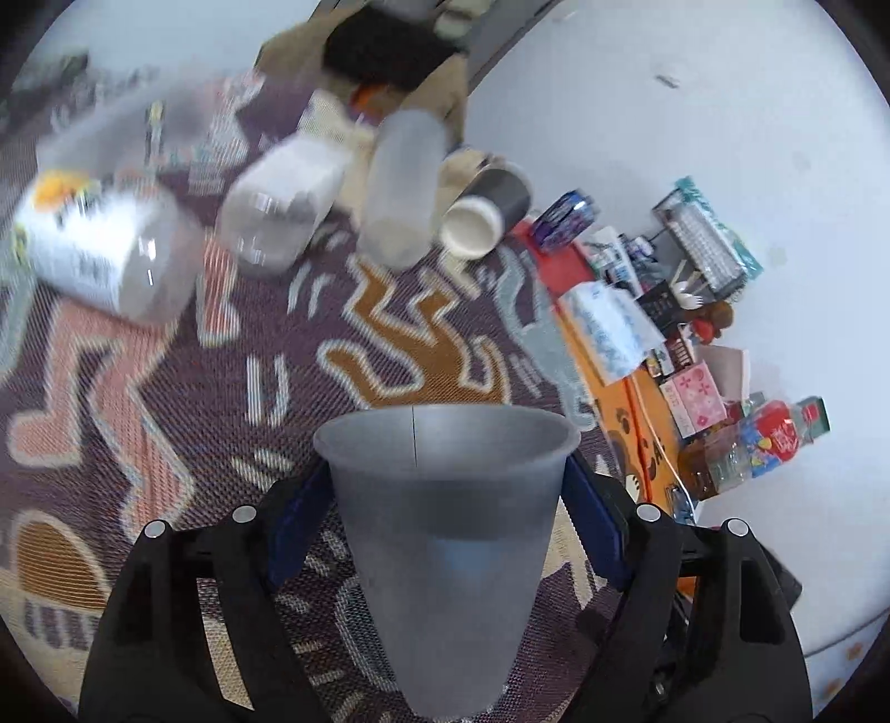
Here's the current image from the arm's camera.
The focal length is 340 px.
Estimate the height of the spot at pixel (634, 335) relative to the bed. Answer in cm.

6 cm

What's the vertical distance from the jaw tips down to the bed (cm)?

8 cm

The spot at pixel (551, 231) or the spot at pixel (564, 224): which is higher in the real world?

The spot at pixel (564, 224)

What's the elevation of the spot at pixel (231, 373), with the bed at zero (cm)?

0 cm

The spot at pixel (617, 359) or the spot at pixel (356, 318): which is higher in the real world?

The spot at pixel (617, 359)

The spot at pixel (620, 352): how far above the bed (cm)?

4 cm

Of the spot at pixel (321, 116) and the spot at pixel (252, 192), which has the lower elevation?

The spot at pixel (321, 116)

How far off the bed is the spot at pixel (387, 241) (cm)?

3 cm

